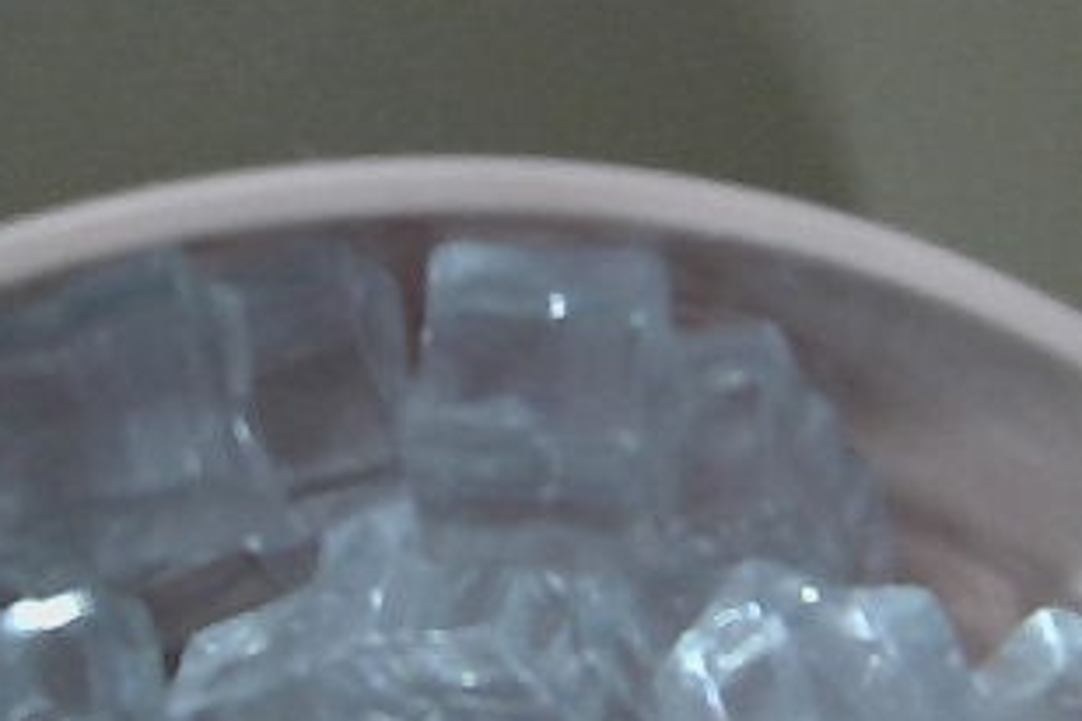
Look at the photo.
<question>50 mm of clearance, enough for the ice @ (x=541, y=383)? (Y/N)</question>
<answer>Y</answer>
